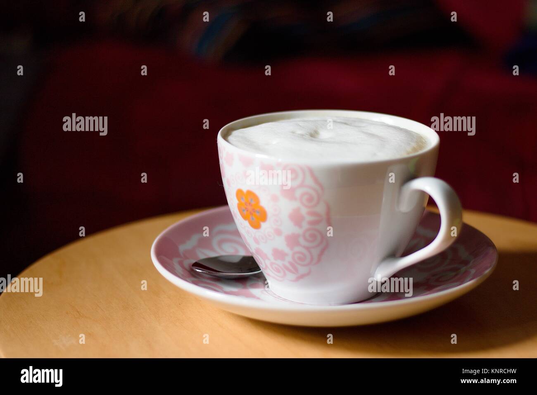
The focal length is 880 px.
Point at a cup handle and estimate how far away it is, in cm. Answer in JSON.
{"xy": [446, 223], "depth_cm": 36.9}
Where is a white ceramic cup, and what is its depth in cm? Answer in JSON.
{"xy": [333, 212], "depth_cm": 37.7}
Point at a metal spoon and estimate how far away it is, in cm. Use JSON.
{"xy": [227, 266], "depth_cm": 43.4}
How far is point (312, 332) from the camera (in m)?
0.388
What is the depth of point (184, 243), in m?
0.455
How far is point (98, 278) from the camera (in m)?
0.451
